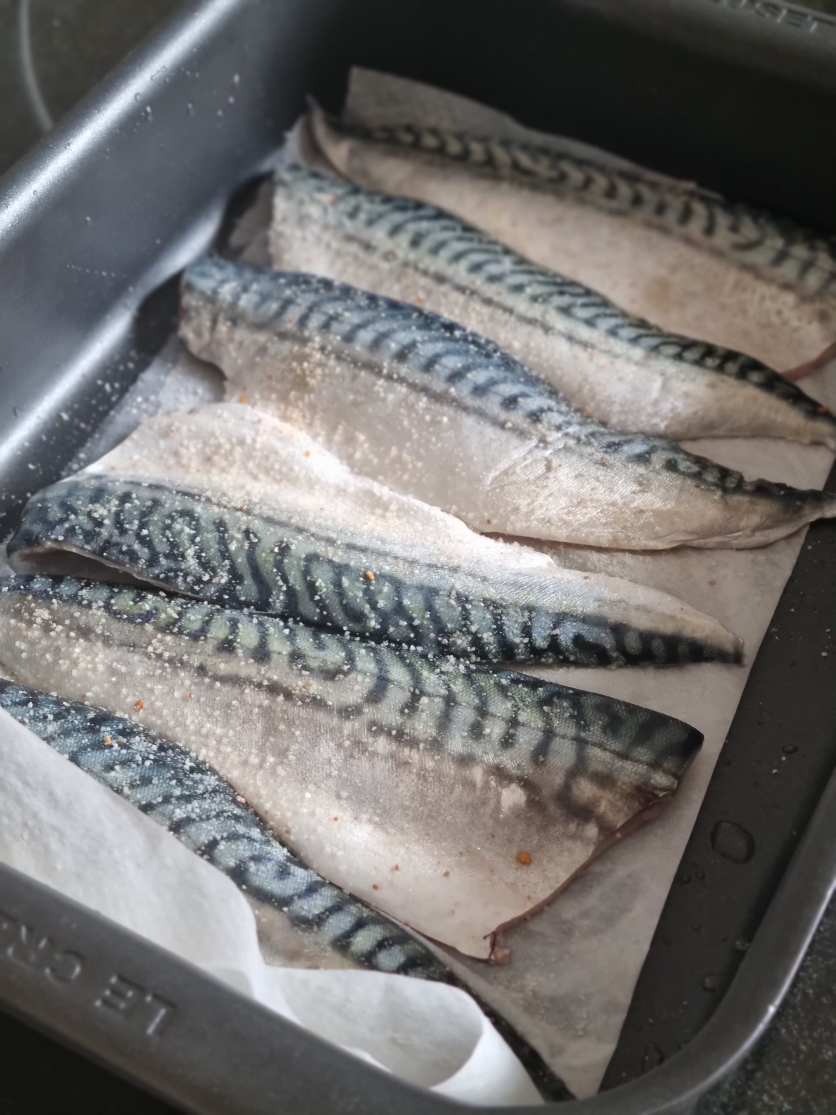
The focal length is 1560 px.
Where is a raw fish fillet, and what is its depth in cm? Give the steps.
Location: (337, 549)
Edge pixels: (42, 493), (738, 649)
Apparent size = √((738 - 42)² + (649 - 493)²) = 713 px
Actual size ≈ 20.5 cm
Depth = focal length · actual size / apparent size = 1560 · 20.5 / 713 = 44.9 cm
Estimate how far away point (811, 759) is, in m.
0.433
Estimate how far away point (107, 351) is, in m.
0.521
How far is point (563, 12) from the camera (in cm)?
51.4
